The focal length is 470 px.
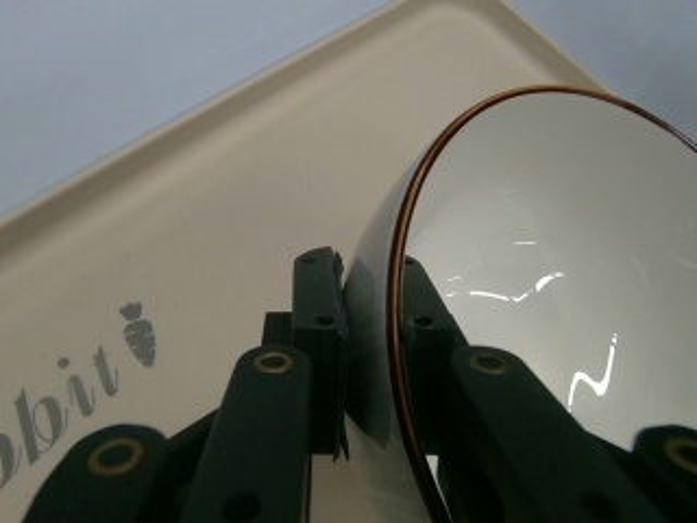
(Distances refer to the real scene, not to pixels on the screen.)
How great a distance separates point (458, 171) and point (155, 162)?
10.3cm

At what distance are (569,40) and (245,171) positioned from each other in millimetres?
230

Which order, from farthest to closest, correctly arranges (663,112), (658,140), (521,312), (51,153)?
(663,112) > (51,153) > (521,312) > (658,140)

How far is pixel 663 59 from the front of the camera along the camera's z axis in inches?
12.59

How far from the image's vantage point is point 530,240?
0.121 m

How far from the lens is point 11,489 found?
0.361 ft

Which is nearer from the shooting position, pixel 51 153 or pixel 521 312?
pixel 521 312

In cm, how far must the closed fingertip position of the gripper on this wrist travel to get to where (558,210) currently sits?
5.4

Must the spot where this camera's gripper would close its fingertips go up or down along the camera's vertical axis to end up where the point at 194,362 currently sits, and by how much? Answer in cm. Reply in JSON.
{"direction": "down", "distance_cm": 2.3}

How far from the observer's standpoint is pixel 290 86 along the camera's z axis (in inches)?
7.66

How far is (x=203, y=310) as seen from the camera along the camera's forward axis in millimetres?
146

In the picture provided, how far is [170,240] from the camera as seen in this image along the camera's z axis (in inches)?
5.96

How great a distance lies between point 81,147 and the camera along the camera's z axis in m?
0.156

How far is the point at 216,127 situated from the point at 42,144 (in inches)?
2.34

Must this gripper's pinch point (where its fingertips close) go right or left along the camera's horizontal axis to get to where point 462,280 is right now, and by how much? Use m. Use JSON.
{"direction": "right", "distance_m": 0.031}

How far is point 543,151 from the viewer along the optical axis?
4.18 inches

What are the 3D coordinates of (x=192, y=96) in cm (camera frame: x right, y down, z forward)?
(-6.1, -6.5, 18.1)

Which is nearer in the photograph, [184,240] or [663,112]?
[184,240]

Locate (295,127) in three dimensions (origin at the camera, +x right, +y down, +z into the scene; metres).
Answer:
(-0.022, -0.054, 0.190)

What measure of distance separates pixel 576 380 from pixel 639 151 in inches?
2.22

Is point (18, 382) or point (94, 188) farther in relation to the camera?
point (94, 188)

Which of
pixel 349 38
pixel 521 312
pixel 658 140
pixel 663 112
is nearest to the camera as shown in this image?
pixel 658 140

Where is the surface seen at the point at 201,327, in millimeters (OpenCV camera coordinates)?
(-46, 21, 144)

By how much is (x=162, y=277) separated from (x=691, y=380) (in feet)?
0.461

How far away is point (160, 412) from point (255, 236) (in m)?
0.066

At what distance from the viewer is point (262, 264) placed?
0.526 feet

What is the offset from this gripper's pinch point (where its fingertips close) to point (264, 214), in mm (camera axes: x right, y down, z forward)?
(-29, -24, 55)
